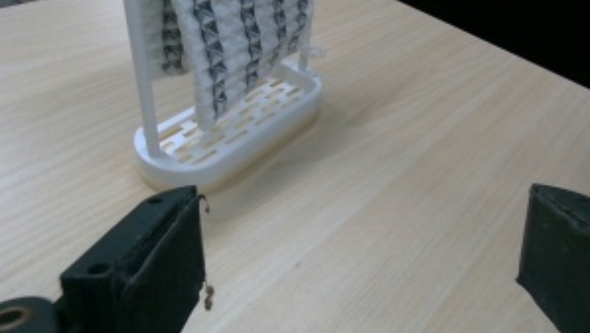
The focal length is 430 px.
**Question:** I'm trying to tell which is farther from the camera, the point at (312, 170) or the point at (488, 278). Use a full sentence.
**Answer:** For the point at (312, 170) versus the point at (488, 278), the deeper object is the point at (312, 170).

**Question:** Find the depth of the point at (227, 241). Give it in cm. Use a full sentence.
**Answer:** The camera sees the point at (227, 241) at a depth of 26.7 centimeters.

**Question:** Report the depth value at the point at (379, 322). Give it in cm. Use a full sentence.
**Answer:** Seen from the camera, the point at (379, 322) lies at a depth of 23.5 centimeters.

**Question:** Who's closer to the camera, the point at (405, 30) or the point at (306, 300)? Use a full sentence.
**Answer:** Comparing the point at (405, 30) with the point at (306, 300), the nearer to the camera is the point at (306, 300).

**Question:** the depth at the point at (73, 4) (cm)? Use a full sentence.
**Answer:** The distance from the camera to the point at (73, 4) is 47.0 centimeters.

